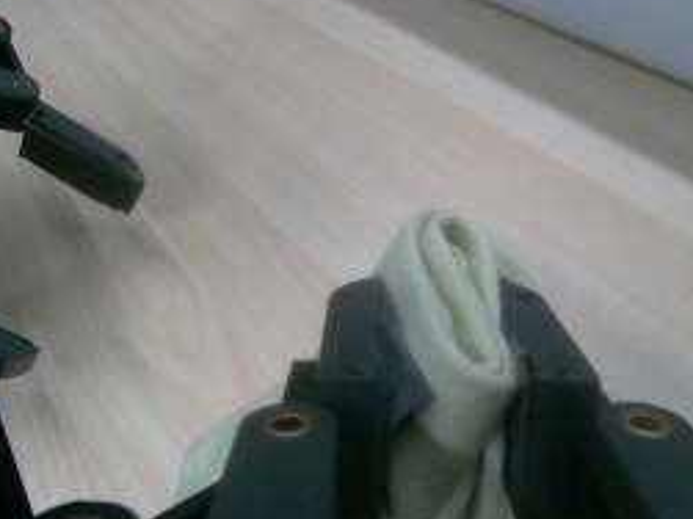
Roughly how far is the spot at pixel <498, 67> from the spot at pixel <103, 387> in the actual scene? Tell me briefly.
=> The distance is about 17.8 centimetres.
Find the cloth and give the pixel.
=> <454, 371>
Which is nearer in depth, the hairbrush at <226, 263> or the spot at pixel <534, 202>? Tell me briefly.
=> I can't spot any hairbrush.
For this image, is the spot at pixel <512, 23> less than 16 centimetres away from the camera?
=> No.
